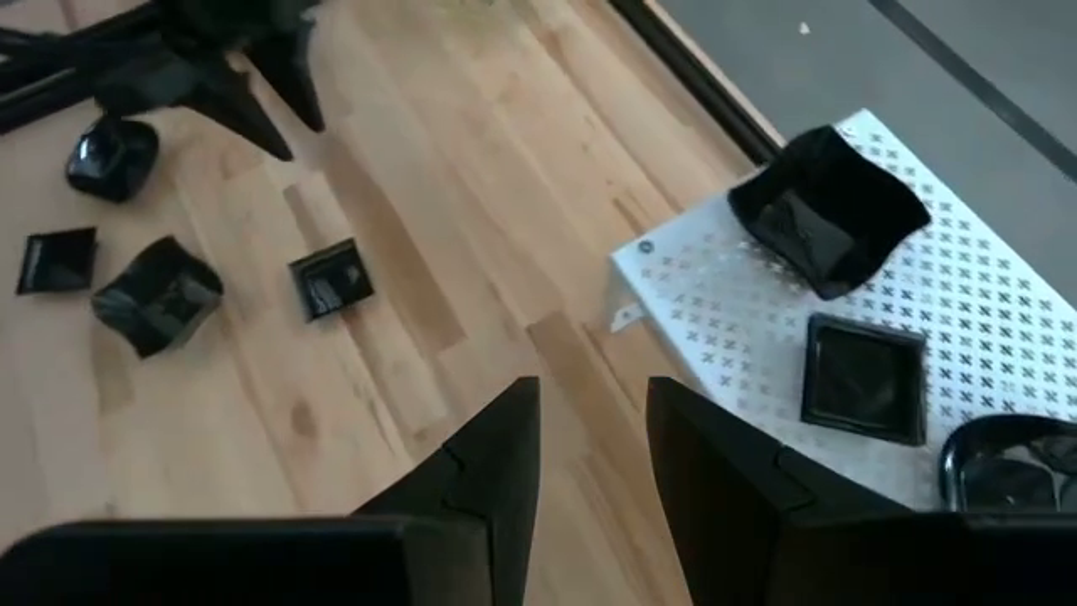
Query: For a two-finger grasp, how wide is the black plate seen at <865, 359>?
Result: approximately 0.063 meters
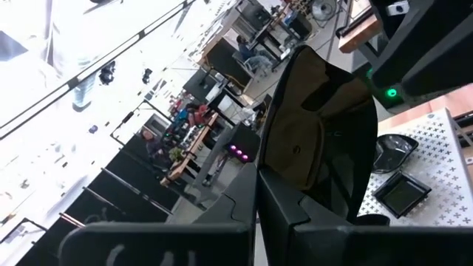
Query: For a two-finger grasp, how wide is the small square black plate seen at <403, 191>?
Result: approximately 0.061 meters
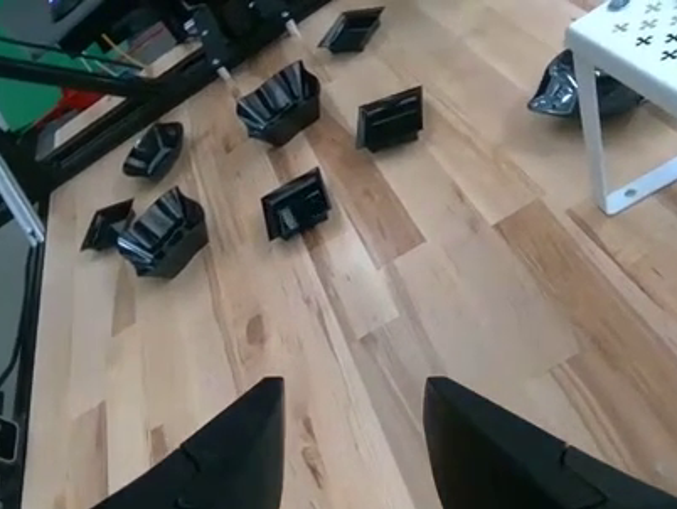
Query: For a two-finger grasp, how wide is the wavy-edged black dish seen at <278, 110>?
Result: approximately 0.088 meters
